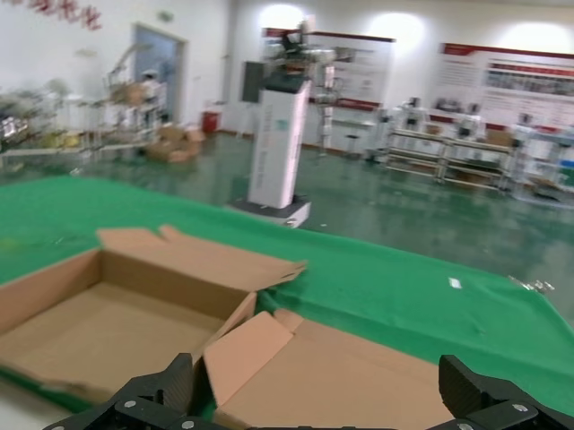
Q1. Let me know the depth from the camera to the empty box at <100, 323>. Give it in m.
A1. 0.43

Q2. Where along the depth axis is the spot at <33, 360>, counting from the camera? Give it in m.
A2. 0.36

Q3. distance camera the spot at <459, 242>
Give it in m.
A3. 3.16

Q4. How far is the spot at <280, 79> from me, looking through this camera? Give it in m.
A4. 2.45

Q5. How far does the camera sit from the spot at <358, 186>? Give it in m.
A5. 4.62

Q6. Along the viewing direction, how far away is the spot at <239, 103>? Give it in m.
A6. 6.66

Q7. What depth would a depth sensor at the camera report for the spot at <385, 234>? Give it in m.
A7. 3.15

